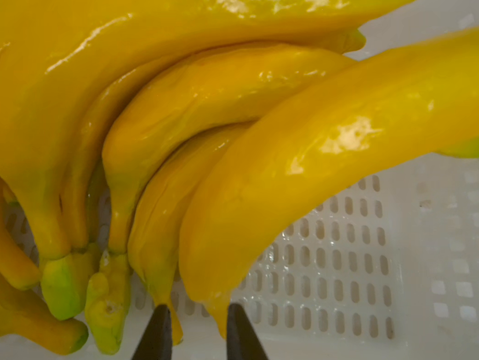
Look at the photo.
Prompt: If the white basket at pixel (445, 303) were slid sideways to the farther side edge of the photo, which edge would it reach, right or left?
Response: left

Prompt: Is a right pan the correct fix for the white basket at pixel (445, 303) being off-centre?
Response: yes

